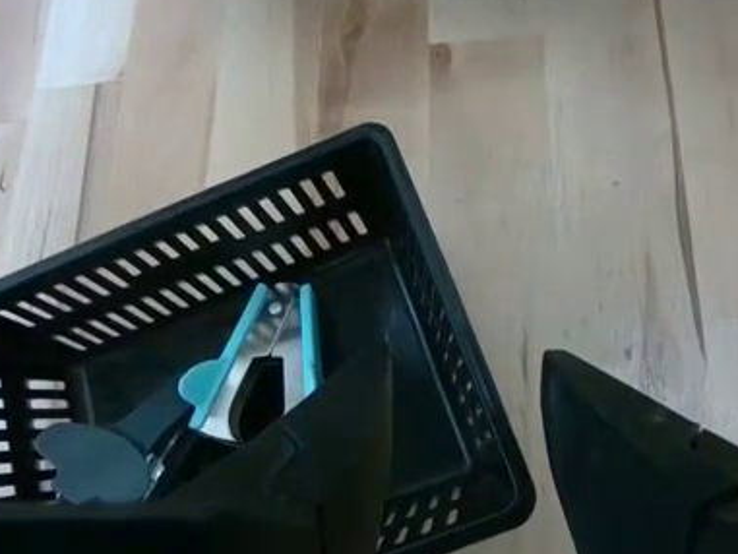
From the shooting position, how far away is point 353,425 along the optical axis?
0.076 meters

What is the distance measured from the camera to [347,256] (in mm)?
224

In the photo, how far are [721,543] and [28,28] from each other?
0.340 metres

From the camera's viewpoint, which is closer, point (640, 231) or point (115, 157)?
point (640, 231)

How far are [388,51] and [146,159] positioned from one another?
10.8cm

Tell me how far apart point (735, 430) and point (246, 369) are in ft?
0.493

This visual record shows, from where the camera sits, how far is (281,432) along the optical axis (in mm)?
75

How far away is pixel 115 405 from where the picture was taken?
0.230 m

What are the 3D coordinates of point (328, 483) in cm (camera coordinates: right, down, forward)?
(-0.4, 2.1, 6.4)

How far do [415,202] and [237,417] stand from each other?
8.2 cm

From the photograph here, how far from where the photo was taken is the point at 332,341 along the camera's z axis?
21.9 cm

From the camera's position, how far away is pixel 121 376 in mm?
233

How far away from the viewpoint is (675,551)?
2.40 inches

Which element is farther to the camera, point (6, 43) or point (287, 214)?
point (6, 43)

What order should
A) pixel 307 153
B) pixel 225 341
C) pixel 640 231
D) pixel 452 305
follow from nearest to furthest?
pixel 452 305 → pixel 307 153 → pixel 640 231 → pixel 225 341

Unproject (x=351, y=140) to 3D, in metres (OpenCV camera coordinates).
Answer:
(-0.005, -0.039, 0.178)

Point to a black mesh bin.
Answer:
(434, 334)

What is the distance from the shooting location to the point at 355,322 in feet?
0.716
